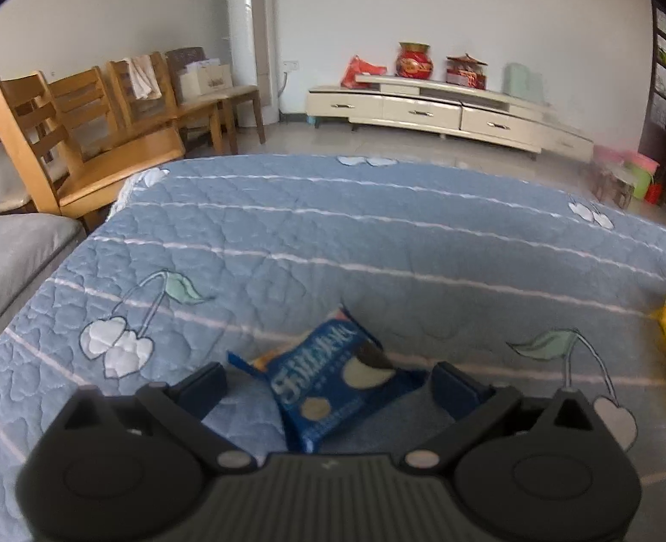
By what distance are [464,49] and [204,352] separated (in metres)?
2.50

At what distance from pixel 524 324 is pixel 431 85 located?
2.18 m

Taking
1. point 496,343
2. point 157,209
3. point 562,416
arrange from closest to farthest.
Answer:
point 562,416, point 496,343, point 157,209

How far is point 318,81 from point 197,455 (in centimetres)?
259.3

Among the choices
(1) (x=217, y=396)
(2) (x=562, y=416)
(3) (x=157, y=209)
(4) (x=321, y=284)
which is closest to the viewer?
(2) (x=562, y=416)

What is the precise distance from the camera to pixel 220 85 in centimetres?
163.8

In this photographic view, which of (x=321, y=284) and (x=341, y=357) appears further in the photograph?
(x=321, y=284)

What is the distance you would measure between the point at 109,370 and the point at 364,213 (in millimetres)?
203

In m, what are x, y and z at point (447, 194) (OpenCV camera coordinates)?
(0.104, -0.071, 0.274)

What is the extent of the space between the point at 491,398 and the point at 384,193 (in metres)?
0.22

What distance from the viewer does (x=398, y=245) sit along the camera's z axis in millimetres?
212

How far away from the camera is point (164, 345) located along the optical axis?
0.487 feet

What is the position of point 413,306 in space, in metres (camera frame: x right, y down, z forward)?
(0.043, 0.018, 0.168)

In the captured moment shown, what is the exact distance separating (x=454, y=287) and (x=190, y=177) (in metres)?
0.30

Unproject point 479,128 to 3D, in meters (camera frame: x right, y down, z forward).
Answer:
(1.012, -1.007, 1.919)

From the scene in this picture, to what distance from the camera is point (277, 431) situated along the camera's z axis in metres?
0.12

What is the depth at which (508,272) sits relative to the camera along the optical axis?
19.0 centimetres

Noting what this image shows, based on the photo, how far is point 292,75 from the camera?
2.17 metres

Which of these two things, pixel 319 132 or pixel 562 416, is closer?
pixel 562 416

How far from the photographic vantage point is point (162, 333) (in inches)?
6.10

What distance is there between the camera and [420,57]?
1.80 m

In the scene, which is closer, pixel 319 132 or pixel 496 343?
pixel 496 343

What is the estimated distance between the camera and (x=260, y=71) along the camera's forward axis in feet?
6.44
